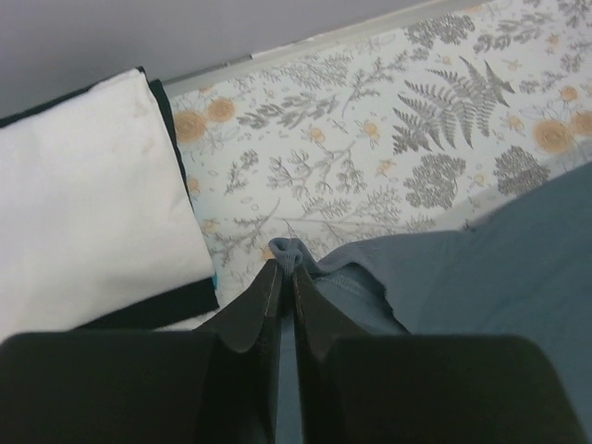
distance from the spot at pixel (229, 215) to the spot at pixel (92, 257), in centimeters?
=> approx. 12.7 cm
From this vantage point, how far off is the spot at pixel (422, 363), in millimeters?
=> approx. 31 mm
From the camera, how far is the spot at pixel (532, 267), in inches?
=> approx. 12.7 in
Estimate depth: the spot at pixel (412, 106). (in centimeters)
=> approx. 38.8 cm
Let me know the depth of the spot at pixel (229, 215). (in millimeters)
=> approx. 359 mm
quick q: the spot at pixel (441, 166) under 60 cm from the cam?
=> yes
